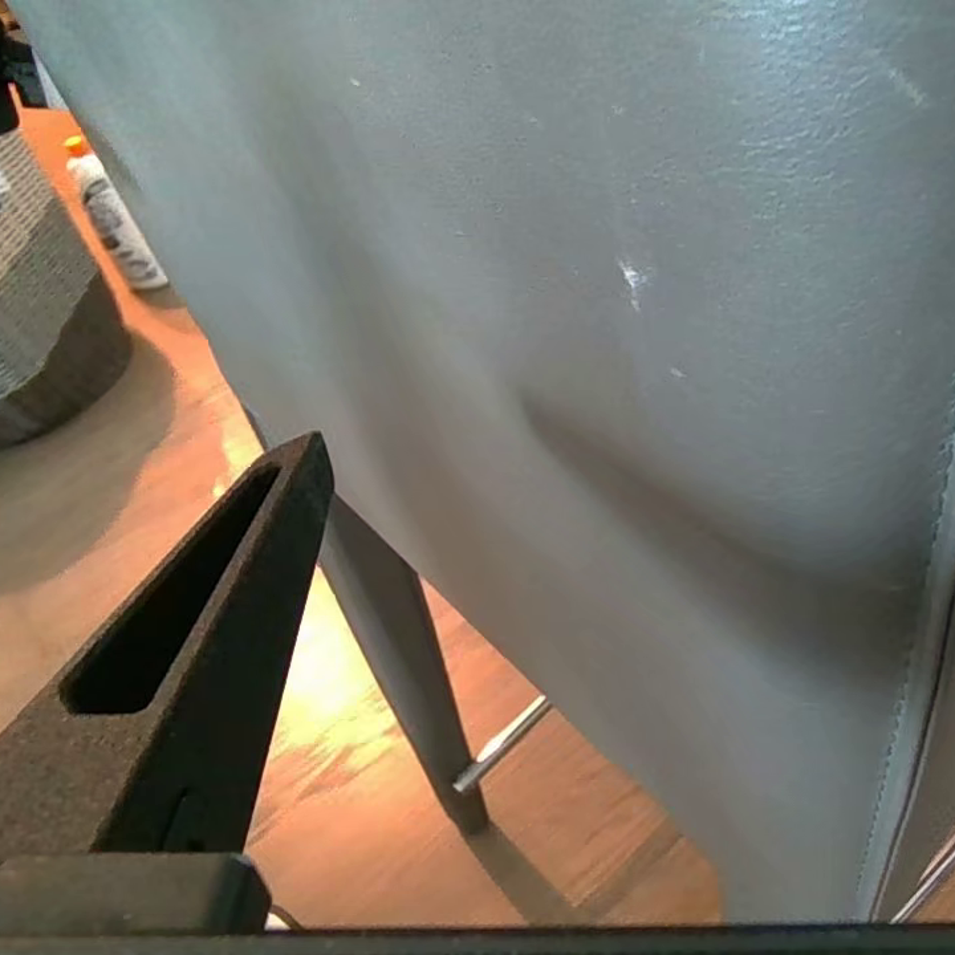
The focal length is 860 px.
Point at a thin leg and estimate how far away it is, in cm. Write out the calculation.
Location: (374, 581)
Edges: (377, 679), (439, 650)
Size in the image = sqrt((439 - 377)**2 + (679 - 650)**2) = 68 px
Real size ~ 4.5 cm
Distance from the camera = focal length * real size / size in the image = 860 * 4.5 / 68 = 56.9 cm
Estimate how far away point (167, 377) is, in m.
1.348
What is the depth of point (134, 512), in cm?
113.1
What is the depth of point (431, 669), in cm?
59.2
